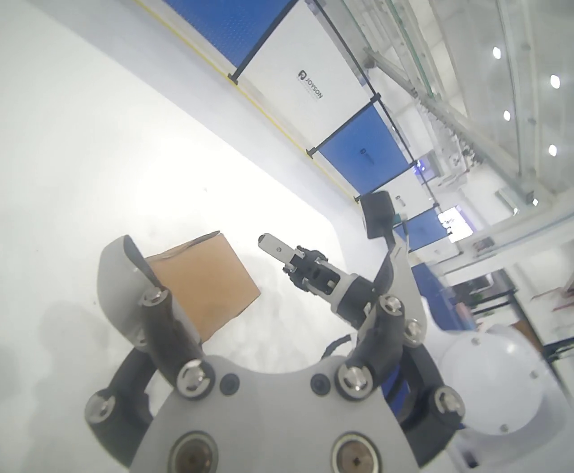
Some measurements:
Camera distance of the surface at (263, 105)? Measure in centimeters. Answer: about 279.7 cm
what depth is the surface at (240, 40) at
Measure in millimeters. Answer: about 2189 mm
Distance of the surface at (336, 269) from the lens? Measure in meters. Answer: about 0.238 m
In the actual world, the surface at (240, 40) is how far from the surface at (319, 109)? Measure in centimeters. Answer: about 120.4 cm
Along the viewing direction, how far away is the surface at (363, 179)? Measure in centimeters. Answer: about 367.7 cm
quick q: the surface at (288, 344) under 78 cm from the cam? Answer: yes
